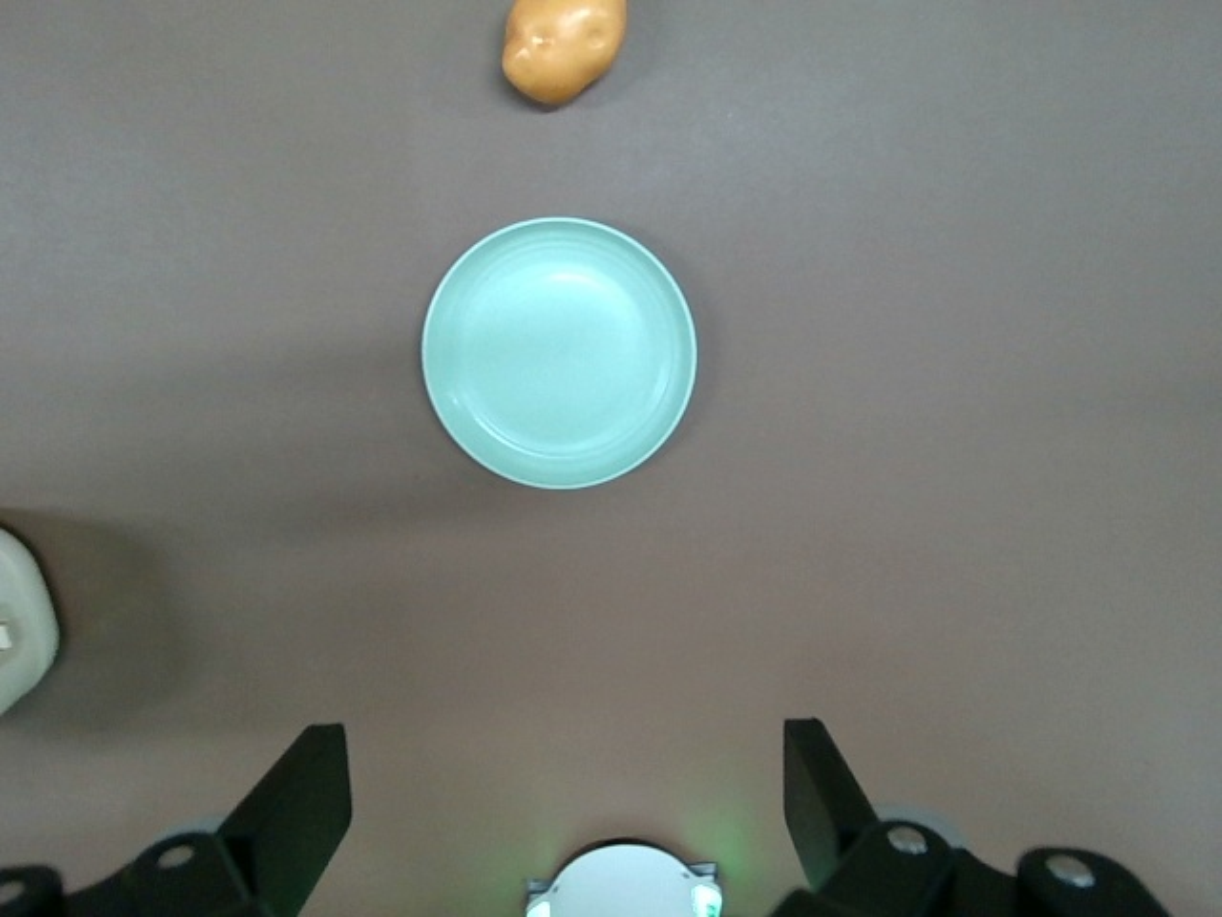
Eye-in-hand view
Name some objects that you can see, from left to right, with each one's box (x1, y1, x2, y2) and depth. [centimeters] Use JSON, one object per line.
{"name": "white plastic object", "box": [0, 529, 59, 714], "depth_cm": 55.6}
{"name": "turquoise plate", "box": [422, 218, 697, 489], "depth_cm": 55.2}
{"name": "brown potato", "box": [502, 0, 626, 105], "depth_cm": 45.8}

